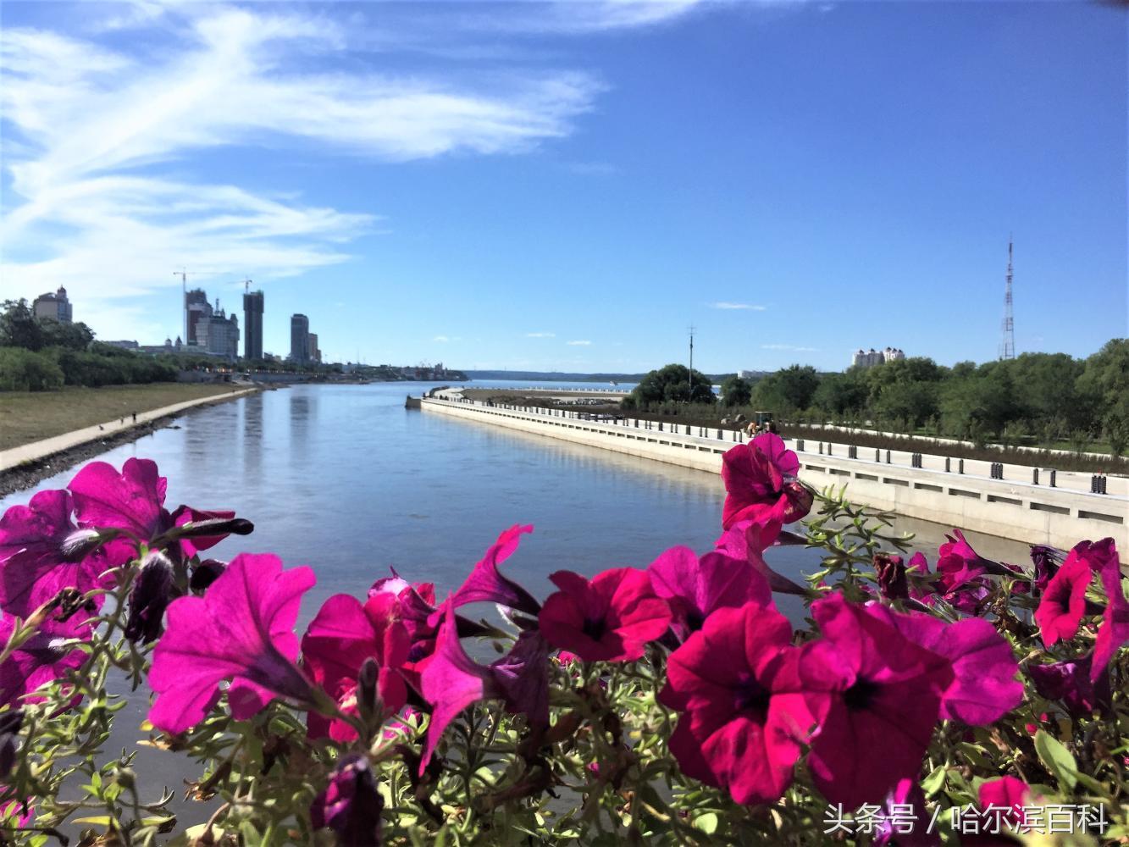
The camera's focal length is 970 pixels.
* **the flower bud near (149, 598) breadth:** 19 millimeters
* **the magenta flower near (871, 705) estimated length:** 73 millimeters
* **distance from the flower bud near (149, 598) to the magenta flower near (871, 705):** 326 millimeters
